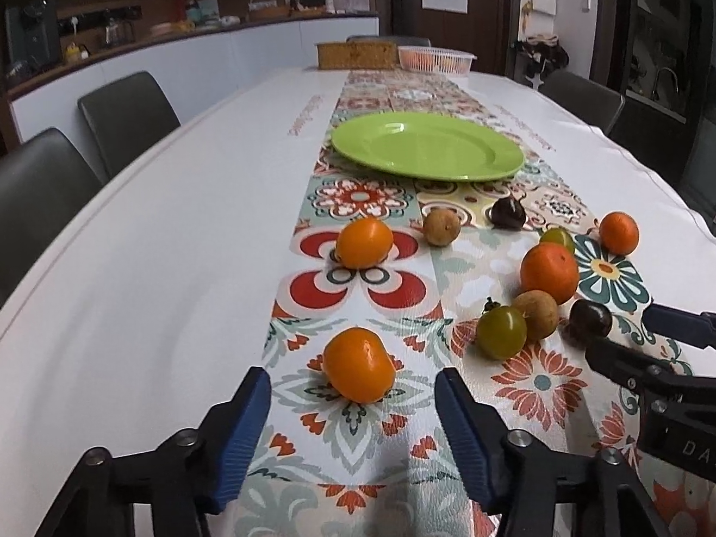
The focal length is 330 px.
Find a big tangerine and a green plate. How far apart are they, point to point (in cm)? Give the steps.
Big tangerine: at (357, 366), depth ≈ 13.8 cm
Green plate: at (417, 145), depth ≈ 36.7 cm
Gap across the image ≈ 21.6 cm
Depth gap = 36.7 − 13.8 = 22.9 cm
Straight-line distance = √(gap across the image² + depth gap²) = √(21.6² + 22.9²) = 31.5 cm
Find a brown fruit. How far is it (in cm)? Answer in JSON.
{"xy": [539, 307], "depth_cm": 15.9}
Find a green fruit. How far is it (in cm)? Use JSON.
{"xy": [502, 329], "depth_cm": 15.2}
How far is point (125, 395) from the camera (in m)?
0.150
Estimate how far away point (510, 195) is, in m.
0.292
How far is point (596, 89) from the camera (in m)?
0.570
